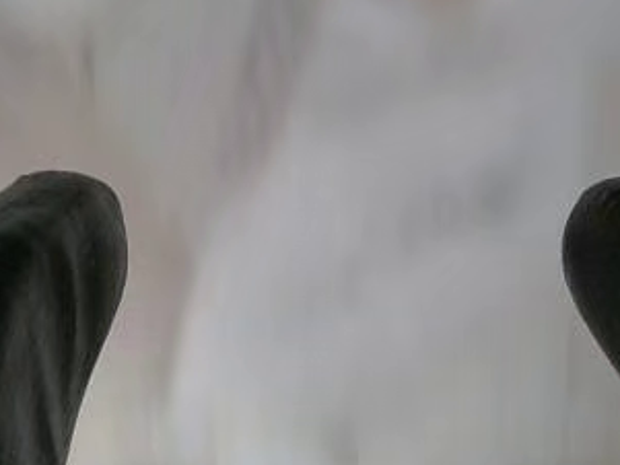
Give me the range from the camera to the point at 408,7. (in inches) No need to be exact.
32

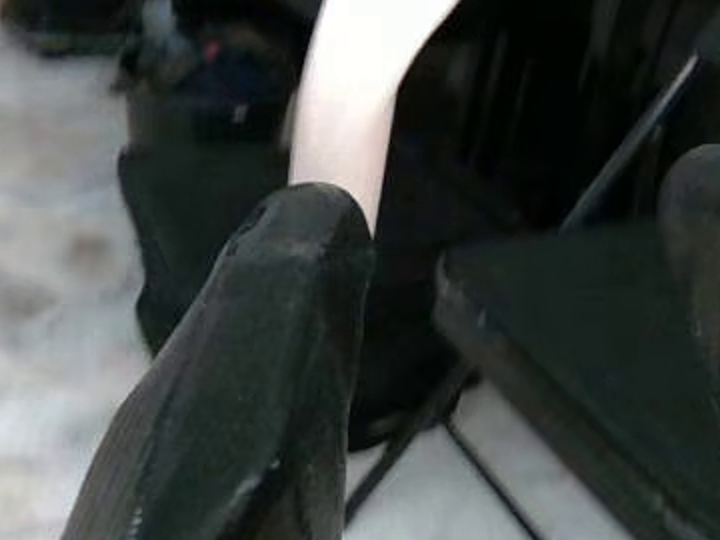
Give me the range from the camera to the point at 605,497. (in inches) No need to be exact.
23

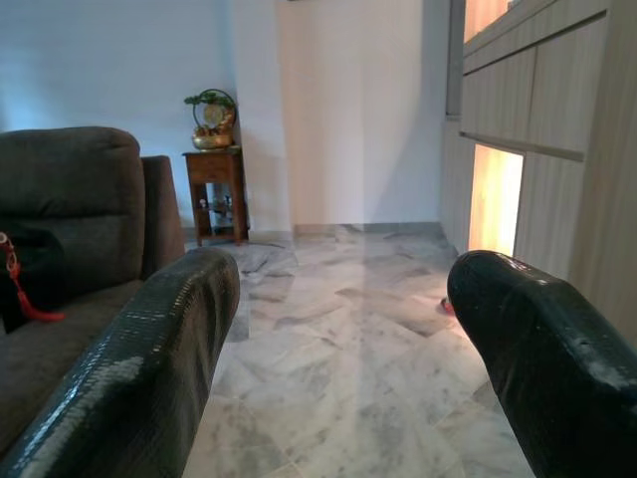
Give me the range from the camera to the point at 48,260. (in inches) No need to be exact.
33

